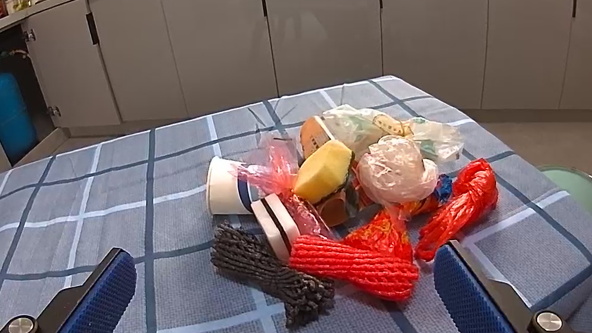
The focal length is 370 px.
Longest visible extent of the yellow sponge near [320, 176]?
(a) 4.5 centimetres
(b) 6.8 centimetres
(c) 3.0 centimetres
b
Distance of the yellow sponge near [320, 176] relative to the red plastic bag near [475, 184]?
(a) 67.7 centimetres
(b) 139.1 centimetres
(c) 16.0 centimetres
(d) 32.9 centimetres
c
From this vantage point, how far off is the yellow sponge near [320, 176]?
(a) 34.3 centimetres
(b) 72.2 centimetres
a
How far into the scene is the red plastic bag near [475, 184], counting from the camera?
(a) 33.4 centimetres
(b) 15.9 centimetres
a
